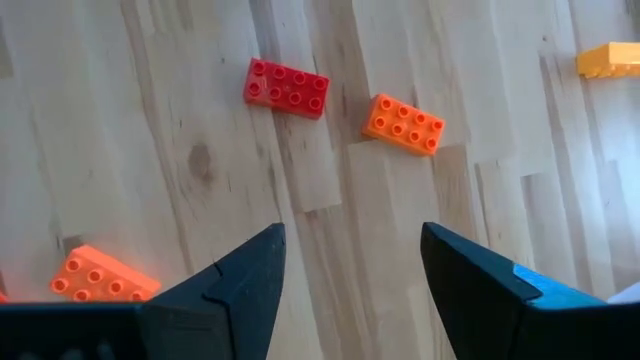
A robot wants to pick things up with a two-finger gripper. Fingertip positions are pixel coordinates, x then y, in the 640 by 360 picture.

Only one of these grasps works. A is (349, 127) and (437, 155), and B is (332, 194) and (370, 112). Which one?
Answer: A

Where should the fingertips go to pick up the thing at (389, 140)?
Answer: [[389, 156], [409, 99]]

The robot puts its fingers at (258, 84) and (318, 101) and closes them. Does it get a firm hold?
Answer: No

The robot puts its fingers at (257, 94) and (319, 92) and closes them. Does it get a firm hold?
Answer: No

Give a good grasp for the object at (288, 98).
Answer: [[278, 123], [293, 61]]

